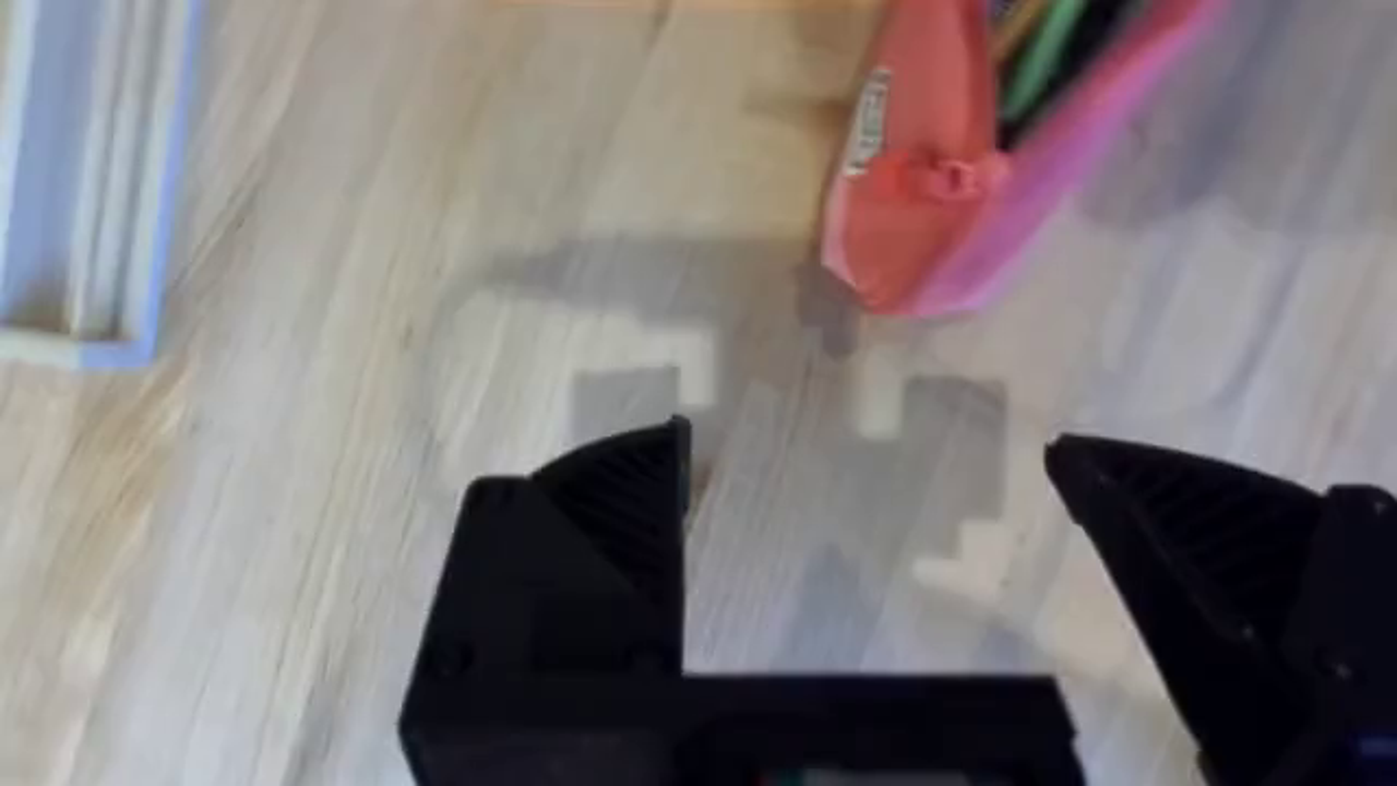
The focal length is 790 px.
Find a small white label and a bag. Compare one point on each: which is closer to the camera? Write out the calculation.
Small white label: at (869, 118), depth ≈ 30.2 cm
Bag: at (952, 177), depth ≈ 25.2 cm
Comparison: 25.2 < 30.2
Closer: bag
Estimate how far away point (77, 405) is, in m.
0.354
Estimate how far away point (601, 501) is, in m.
0.157
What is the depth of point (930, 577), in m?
0.350
